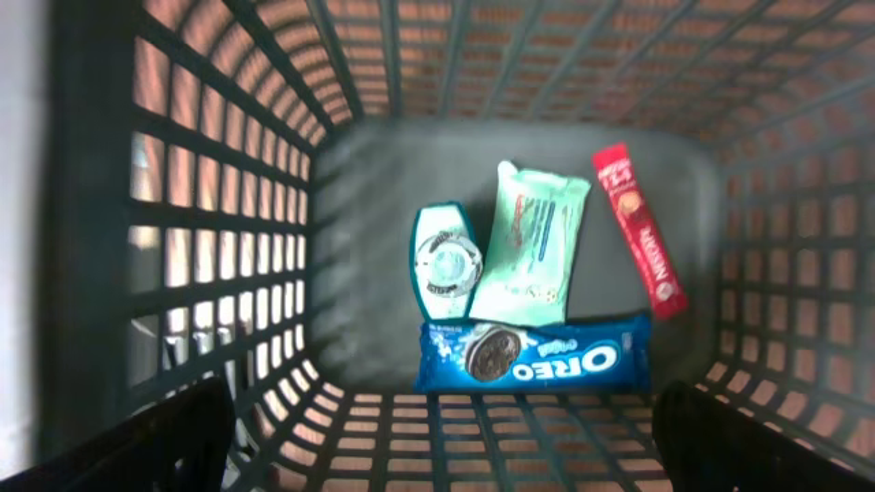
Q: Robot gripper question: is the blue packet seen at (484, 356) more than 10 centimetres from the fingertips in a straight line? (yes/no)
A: Yes.
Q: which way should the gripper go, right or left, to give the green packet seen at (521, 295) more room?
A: Left.
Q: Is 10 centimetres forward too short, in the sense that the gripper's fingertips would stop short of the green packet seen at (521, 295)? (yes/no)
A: Yes.
